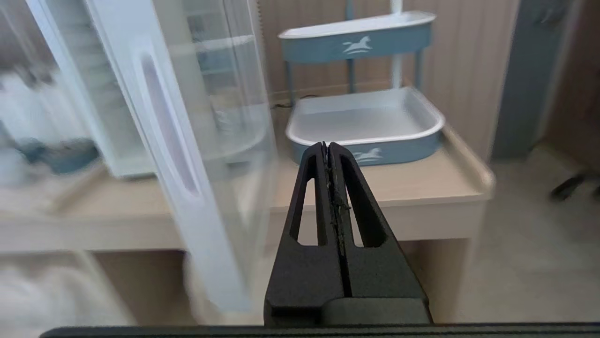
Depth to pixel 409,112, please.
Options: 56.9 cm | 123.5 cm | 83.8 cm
83.8 cm

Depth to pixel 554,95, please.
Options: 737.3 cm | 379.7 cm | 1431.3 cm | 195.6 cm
195.6 cm

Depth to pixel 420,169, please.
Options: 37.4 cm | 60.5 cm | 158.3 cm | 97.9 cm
60.5 cm

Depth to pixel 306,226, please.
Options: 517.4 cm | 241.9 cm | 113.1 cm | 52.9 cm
52.9 cm

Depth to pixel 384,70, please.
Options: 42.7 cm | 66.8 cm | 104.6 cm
104.6 cm

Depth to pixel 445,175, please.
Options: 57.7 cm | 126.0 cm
57.7 cm

